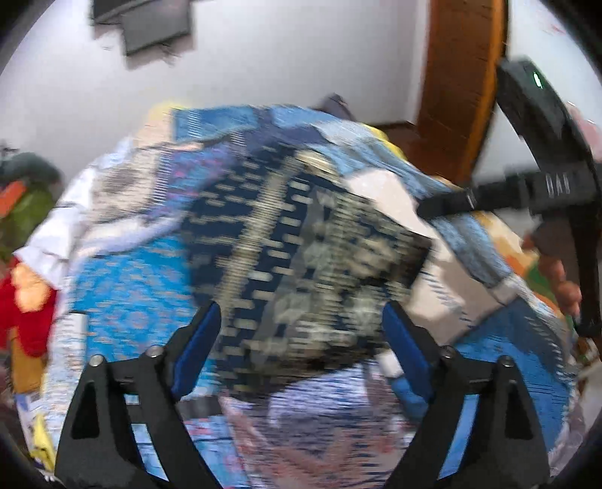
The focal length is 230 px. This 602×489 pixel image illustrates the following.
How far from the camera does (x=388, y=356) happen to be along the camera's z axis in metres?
0.189

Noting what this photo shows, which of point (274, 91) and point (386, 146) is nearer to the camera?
point (386, 146)

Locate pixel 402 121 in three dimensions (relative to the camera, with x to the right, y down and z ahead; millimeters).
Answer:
(1033, -1232, 1963)

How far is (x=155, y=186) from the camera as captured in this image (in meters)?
0.444

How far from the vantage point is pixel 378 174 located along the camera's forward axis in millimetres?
372

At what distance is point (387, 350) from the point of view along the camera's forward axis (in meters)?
0.194

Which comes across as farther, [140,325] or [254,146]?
[254,146]

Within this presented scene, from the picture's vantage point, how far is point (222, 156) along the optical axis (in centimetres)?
52.9

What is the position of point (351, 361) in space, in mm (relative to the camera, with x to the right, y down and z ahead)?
(48, 113, 194)

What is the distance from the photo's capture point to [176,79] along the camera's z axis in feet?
3.111

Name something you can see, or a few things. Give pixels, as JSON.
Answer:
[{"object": "navy patterned garment", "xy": [301, 256]}]

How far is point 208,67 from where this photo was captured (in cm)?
98.9

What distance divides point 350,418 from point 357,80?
197.4 cm

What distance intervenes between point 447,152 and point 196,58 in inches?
81.28

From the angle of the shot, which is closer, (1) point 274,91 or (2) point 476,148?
(2) point 476,148

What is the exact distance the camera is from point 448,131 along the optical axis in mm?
1548

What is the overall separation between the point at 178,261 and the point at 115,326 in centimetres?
15.2

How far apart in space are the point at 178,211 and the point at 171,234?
1.84 inches
